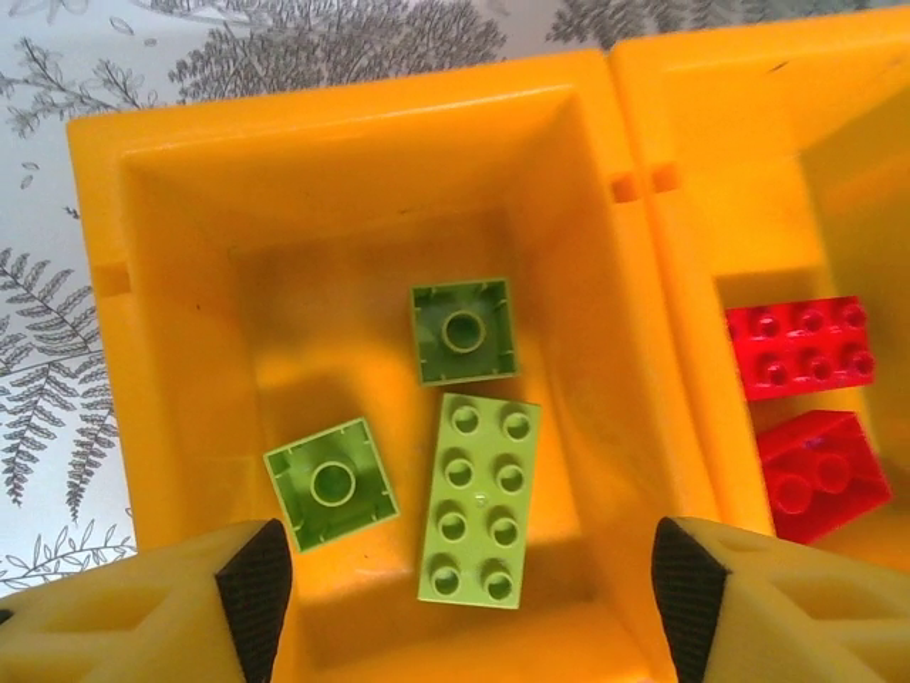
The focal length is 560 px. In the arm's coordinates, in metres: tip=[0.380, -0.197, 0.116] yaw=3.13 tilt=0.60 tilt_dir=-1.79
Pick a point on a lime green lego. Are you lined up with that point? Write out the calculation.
Lime green lego: at (472, 565)
Where the gripper would land if lowered vertically: (433, 489)
Offset right in the image ≈ 0.011 m
Offset up in the image ≈ -0.023 m
Image right, in the arm's axes = (cos(yaw), sin(yaw)) = (cos(3.13), sin(3.13)) = (-1.000, 0.012)
Image up, in the arm's axes = (-sin(yaw), cos(yaw)) = (-0.012, -1.000)
Move = offset right × image right + offset up × image up = 0.011 × (-1.000, 0.012) + (-0.023) × (-0.012, -1.000) = (-0.011, 0.023) m
Goal = tip + move = (0.380, -0.197) + (-0.011, 0.023) = (0.369, -0.174) m
Length of the move = √((-0.011)² + 0.023²) = 0.025 m
Lined up (within 0.02 m)? 0.025 ≥ 0.02, so no
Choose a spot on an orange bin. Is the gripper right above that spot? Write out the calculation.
Orange bin: at (769, 131)
Where the gripper would land if lowered vertically: (433, 489)
Offset right in the image ≈ 0.112 m
Offset up in the image ≈ 0.114 m
Image right, in the arm's axes = (cos(yaw), sin(yaw)) = (cos(3.13), sin(3.13)) = (-1.000, 0.012)
Image up, in the arm's axes = (-sin(yaw), cos(yaw)) = (-0.012, -1.000)
Move = offset right × image right + offset up × image up = 0.112 × (-1.000, 0.012) + 0.114 × (-0.012, -1.000) = (-0.113, -0.113) m
Goal = tip + move = (0.380, -0.197) + (-0.113, -0.113) = (0.267, -0.310) m
Length of the move = √((-0.113)² + (-0.113)²) = 0.160 m
Lined up (within 0.02 m)? 0.160 ≥ 0.02, so no
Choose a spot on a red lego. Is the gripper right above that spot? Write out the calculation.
Red lego: at (826, 480)
Where the gripper would land if lowered vertically: (433, 489)
Offset right in the image ≈ 0.130 m
Offset up in the image ≈ -0.001 m
Image right, in the arm's axes = (cos(yaw), sin(yaw)) = (cos(3.13), sin(3.13)) = (-1.000, 0.012)
Image up, in the arm's axes = (-sin(yaw), cos(yaw)) = (-0.012, -1.000)
Move = offset right × image right + offset up × image up = 0.130 × (-1.000, 0.012) + (-0.001) × (-0.012, -1.000) = (-0.130, 0.003) m
Goal = tip + move = (0.380, -0.197) + (-0.130, 0.003) = (0.250, -0.194) m
Length of the move = √((-0.130)² + 0.003²) = 0.130 m
Lined up (within 0.02 m)? 0.130 ≥ 0.02, so no
